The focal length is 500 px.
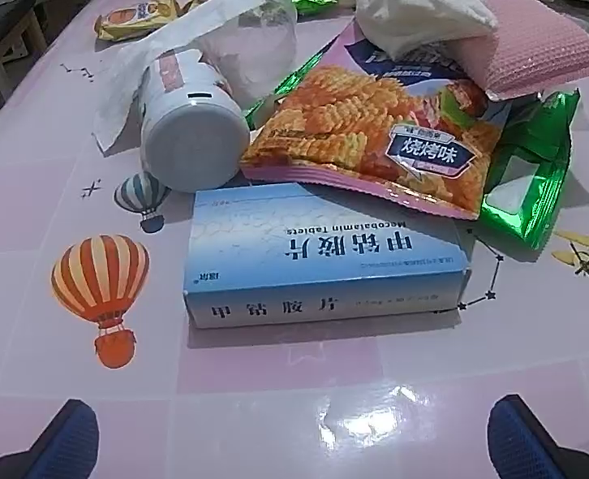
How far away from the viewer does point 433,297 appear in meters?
0.226

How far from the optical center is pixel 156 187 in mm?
316

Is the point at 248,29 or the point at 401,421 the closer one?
the point at 401,421

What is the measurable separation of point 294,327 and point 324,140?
0.326 feet

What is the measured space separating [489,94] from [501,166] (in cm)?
4.9

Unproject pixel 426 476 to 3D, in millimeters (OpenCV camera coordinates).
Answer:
(54, 95, 180)

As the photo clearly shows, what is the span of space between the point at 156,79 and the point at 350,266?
180mm

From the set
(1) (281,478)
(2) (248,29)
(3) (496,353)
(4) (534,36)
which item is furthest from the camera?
(2) (248,29)

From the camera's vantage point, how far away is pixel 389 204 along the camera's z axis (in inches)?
9.63

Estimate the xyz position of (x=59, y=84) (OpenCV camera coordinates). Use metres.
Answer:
(-0.234, -0.158, 0.443)

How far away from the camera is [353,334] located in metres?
0.230

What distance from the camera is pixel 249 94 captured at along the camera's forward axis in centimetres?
37.5

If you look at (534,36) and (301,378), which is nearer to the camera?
(301,378)

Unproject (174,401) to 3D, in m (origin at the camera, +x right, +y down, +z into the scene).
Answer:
(-0.055, 0.073, 0.212)

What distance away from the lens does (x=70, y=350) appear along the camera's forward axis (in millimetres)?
233

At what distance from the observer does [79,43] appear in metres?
0.510

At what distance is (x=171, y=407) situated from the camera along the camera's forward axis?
0.211 m

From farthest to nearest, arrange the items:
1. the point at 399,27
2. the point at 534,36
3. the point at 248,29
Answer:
the point at 248,29 > the point at 399,27 > the point at 534,36

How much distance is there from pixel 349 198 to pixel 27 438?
0.653ft

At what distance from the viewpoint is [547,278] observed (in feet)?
0.791

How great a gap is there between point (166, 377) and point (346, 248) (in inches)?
4.05

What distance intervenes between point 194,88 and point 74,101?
0.200 meters
